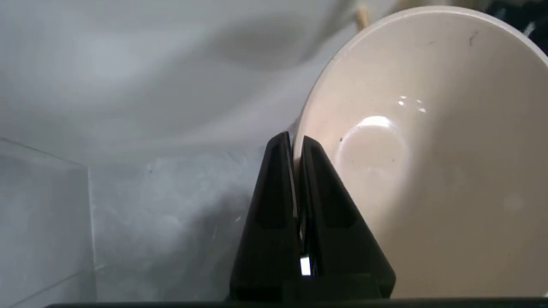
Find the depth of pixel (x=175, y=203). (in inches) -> 26.9 in
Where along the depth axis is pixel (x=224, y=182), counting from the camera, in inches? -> 28.5 in
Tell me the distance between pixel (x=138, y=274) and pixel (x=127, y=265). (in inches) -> 1.3 in
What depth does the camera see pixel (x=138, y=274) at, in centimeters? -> 65.1 cm
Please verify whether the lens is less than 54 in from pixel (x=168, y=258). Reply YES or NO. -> YES
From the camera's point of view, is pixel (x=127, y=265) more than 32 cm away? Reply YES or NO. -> YES
